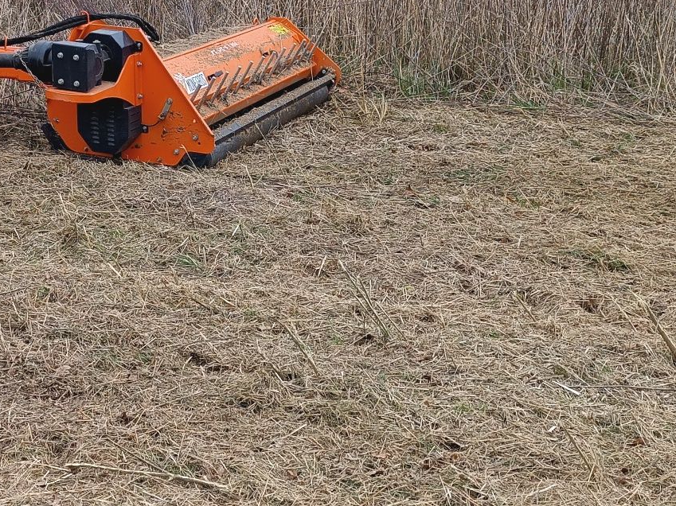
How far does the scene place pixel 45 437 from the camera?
8.47ft

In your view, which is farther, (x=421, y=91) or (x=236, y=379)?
(x=421, y=91)

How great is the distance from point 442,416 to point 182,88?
7.71 ft

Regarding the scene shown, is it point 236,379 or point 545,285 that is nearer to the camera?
point 236,379

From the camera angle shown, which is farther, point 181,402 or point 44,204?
point 44,204

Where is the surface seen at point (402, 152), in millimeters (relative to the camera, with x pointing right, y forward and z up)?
(289, 5282, 459)

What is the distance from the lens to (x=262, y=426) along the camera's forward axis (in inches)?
105

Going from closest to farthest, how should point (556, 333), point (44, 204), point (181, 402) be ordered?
point (181, 402) < point (556, 333) < point (44, 204)

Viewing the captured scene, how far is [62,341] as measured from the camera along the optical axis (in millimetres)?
3018

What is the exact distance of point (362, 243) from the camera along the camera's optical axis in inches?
156

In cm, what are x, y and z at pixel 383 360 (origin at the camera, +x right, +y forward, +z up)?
(12, 303, -28)

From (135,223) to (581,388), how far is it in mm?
1778

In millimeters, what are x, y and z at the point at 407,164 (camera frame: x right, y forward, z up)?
(299, 5084, 389)

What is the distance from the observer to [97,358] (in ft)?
9.65

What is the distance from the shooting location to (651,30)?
21.5 feet

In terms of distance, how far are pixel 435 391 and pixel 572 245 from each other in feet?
4.43

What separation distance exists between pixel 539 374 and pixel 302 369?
602 millimetres

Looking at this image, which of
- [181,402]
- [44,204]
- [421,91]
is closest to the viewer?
[181,402]

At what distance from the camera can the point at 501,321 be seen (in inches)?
131

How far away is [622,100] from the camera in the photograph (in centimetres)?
638

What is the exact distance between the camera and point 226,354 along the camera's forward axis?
3004mm

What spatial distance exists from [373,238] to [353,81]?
2.63m

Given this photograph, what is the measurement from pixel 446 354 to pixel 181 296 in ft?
2.66
